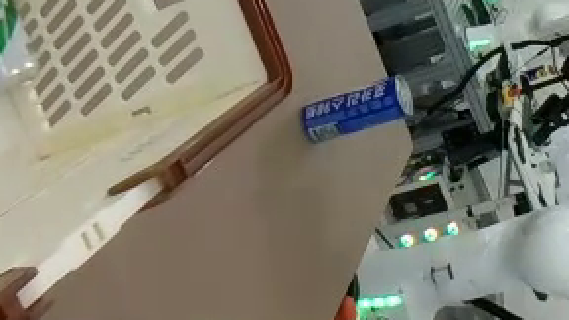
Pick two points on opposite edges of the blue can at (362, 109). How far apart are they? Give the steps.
Real span: about 13.5 cm
Opposite edges: (304, 128), (410, 94)
Span in pixels = sqrt((410 - 304)^2 + (128 - 94)^2) = 111 px
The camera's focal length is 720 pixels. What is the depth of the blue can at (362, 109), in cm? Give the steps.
Depth = focal length * real span / span in pixels = 720 * 13.5 / 111 = 87.6 cm
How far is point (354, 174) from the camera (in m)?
0.98
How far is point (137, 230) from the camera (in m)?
0.54
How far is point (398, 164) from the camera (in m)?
1.15
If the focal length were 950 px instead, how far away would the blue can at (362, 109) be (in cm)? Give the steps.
Depth = focal length * real span / span in pixels = 950 * 13.5 / 111 = 115.5 cm
